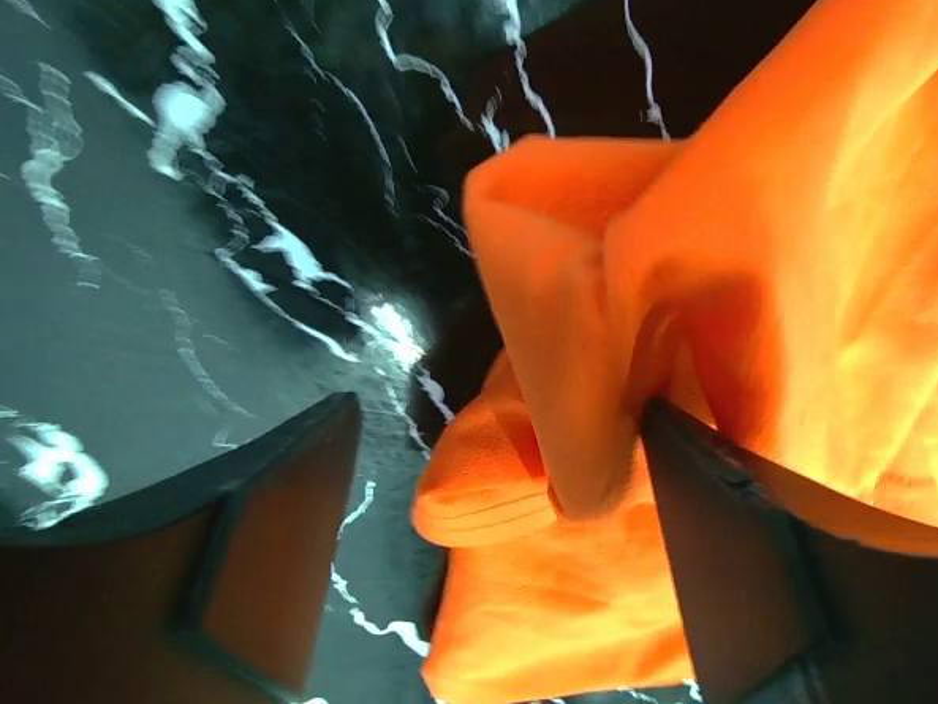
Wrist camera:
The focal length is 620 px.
sideways move to the orange cloth @ (793,272) (millimeters) = 58 right
TCP to the orange cloth @ (793,272) along tool axis (millimeters) = 5
